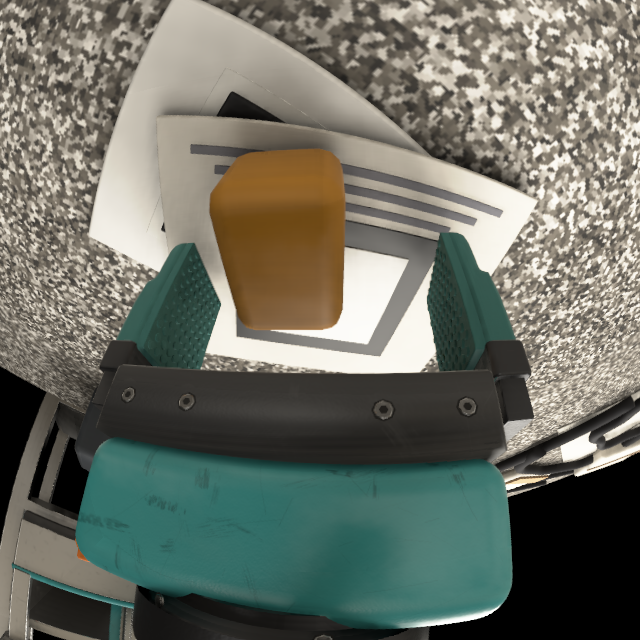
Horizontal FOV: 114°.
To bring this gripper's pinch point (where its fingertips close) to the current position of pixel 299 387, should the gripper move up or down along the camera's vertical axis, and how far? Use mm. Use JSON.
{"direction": "down", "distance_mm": 35}

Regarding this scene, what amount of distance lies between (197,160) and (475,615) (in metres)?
0.154

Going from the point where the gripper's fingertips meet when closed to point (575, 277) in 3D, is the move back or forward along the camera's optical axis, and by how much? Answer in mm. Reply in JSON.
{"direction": "forward", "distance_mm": 25}

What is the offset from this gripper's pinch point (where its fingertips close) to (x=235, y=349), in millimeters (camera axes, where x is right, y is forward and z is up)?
(-52, 70, -39)

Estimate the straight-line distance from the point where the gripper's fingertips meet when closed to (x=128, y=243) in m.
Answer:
0.101

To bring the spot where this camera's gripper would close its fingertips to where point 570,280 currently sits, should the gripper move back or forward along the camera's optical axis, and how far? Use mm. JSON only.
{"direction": "forward", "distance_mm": 27}

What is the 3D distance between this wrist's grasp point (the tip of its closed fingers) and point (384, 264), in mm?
34

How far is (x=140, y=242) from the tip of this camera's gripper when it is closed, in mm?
93

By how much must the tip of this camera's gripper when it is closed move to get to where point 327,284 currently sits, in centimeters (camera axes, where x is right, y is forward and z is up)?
(0.4, -2.9, -0.9)

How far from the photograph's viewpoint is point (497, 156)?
109 mm

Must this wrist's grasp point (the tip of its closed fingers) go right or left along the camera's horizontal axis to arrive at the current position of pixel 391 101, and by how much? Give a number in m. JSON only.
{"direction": "right", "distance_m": 0.028}

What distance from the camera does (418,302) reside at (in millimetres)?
163

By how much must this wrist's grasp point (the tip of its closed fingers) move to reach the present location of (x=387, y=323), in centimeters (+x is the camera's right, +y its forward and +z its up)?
(3.9, 4.5, -2.2)

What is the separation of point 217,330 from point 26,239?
0.485ft

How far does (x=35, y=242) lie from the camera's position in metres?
0.144

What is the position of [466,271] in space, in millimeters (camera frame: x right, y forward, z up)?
(47, 94, 15)

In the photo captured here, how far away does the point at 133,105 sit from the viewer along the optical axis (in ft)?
0.300

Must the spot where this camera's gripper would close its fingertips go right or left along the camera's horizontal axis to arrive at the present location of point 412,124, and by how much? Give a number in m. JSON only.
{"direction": "right", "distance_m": 0.037}

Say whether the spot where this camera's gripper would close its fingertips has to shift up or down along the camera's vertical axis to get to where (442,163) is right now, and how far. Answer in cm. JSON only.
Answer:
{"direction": "up", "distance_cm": 3.9}

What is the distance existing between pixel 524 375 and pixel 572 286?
14.7 centimetres
